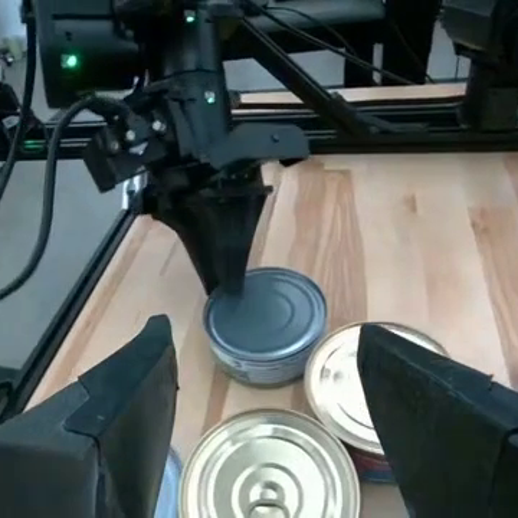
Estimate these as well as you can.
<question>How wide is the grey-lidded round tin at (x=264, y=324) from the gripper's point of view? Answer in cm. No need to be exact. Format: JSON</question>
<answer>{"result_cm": 8}</answer>
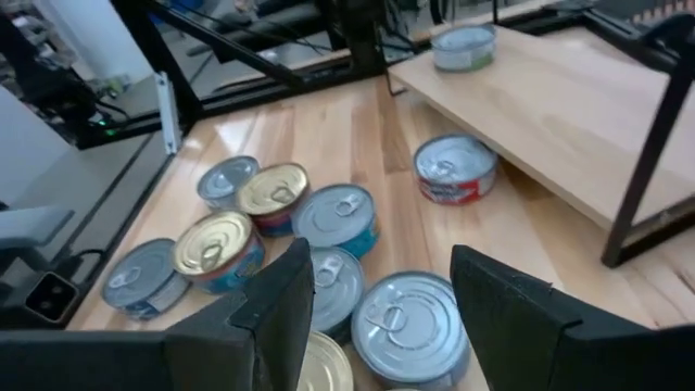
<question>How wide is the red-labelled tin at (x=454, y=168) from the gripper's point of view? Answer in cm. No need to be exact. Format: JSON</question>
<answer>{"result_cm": 8}</answer>
